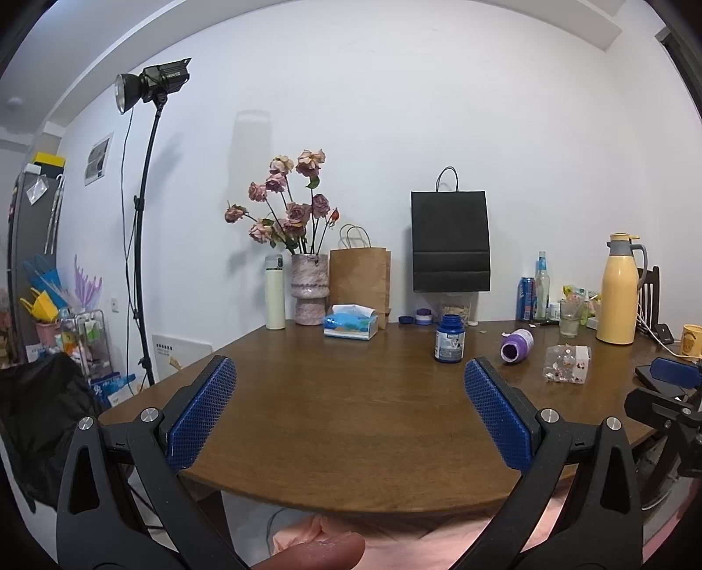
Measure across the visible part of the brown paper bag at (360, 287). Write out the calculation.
Real span ~ 20.9 cm
Edge pixels: (329, 287), (389, 287)
Span in the image = 389 - 329 = 60 px
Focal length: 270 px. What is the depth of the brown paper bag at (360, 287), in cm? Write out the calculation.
Distance = focal length * real span / span in the image = 270 * 20.9 / 60 = 94.0 cm
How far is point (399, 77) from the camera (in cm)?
90.1
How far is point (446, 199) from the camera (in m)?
0.799
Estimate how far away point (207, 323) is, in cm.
107.3
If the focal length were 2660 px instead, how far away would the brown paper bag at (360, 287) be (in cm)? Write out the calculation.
Distance = focal length * real span / span in the image = 2660 * 20.9 / 60 = 926.6 cm
